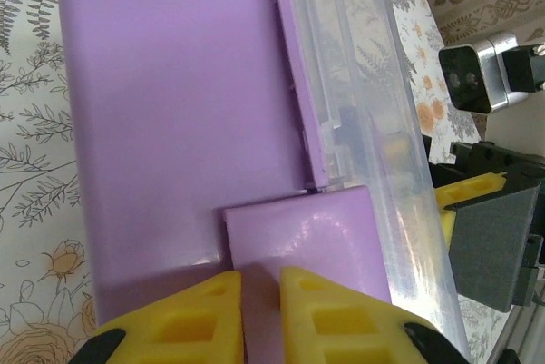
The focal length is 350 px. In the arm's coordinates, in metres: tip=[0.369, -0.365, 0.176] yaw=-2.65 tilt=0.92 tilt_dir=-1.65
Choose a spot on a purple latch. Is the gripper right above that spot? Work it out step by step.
Purple latch: pixel (318, 238)
Where the gripper would land: (264, 287)
Gap right in the picture ≈ 0.016 m
Gap up in the picture ≈ 0.012 m
Picture right, in the arm's axes = (cos(yaw), sin(yaw)) = (cos(-2.65), sin(-2.65)) = (-0.882, -0.472)
Picture up, in the arm's axes = (-sin(yaw), cos(yaw)) = (0.472, -0.882)
Move = gap right · picture right + gap up · picture up = 0.016 · (-0.882, -0.472) + 0.012 · (0.472, -0.882) = (-0.008, -0.018) m
New position = tip + move = (0.369, -0.365) + (-0.008, -0.018) = (0.361, -0.383) m
Distance to move = √((-0.008)² + (-0.018)²) = 0.01970 m
Lined up (within 0.02 m)? 0.01970 < 0.02, so yes
